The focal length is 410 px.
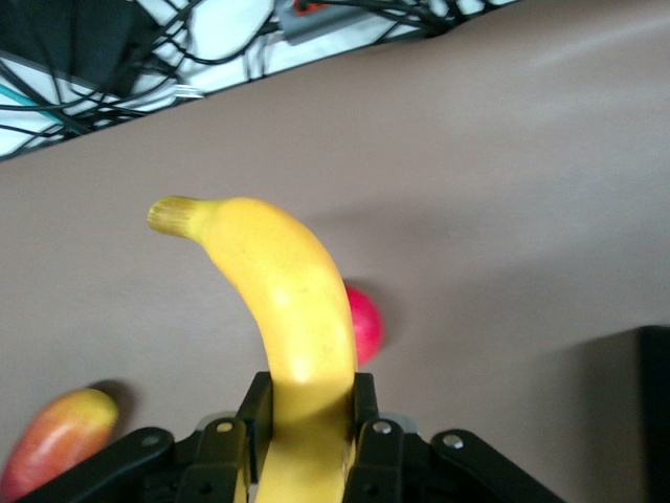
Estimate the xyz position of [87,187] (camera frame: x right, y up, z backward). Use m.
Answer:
(-0.241, 0.066, -0.387)

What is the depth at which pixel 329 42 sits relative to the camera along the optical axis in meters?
0.38

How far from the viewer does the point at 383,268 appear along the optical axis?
37.1 centimetres

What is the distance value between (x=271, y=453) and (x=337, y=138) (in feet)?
0.96

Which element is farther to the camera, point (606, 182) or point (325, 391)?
point (606, 182)

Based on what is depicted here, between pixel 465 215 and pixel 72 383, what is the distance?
0.40 m

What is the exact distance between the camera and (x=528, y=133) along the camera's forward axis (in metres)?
0.37

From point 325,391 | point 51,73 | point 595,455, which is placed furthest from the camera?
point 51,73

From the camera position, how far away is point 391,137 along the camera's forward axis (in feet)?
1.23

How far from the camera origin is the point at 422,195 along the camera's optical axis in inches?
14.61

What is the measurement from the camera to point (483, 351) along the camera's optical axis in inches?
14.33

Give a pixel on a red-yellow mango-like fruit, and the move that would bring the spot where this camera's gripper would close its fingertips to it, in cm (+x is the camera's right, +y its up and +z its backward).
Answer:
(58, 434), offset (-22.0, -8.4, -16.6)

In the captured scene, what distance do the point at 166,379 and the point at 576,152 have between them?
1.413 ft

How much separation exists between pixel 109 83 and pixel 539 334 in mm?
464

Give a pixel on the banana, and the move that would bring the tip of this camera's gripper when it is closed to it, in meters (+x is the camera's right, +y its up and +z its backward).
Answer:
(294,315), offset (-0.005, 0.041, 0.022)

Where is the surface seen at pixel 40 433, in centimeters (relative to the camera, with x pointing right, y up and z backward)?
(-24.5, -14.6, -33.1)

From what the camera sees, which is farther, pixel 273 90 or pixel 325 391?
pixel 273 90

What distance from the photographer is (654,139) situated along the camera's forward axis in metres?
0.36

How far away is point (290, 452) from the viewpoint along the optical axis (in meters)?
0.14
